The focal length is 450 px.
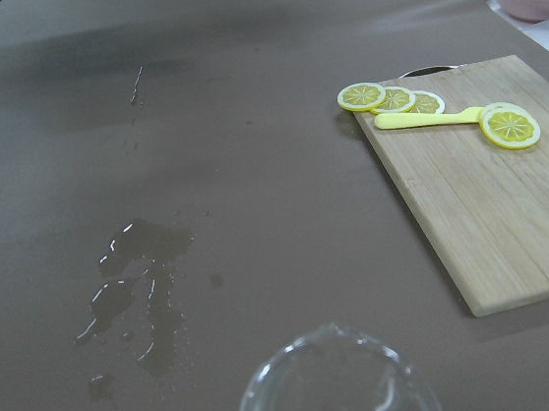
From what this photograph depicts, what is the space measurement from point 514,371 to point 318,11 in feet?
2.12

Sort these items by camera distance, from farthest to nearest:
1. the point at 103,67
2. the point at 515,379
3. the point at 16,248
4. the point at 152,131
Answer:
the point at 103,67
the point at 152,131
the point at 16,248
the point at 515,379

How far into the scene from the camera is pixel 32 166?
1.795 ft

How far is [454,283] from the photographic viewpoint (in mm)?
380

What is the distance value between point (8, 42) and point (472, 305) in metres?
0.84

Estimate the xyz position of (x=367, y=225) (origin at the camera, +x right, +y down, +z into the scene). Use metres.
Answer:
(0.089, 0.019, 0.434)

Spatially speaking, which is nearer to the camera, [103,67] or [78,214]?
[78,214]

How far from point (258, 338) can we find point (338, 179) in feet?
0.64

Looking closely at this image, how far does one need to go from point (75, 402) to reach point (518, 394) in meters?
0.32

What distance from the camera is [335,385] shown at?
32.8 centimetres

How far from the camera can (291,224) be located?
44.5 cm

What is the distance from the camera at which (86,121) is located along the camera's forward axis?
0.60m

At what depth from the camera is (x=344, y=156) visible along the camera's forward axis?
1.660ft

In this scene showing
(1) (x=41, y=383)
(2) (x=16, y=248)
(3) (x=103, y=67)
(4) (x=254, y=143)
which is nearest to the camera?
(1) (x=41, y=383)

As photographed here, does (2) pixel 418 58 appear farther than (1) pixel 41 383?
Yes

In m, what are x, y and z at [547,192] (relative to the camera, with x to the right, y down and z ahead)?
(0.256, -0.012, 0.416)

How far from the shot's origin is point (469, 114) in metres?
0.49

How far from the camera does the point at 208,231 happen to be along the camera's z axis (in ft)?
1.48

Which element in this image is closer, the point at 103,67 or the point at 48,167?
the point at 48,167

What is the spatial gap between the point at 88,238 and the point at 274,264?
0.19m

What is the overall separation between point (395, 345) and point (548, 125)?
12.31 inches

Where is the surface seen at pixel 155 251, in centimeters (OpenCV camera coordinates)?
(-11.2, 4.3, 43.8)

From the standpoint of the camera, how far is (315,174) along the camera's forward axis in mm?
490
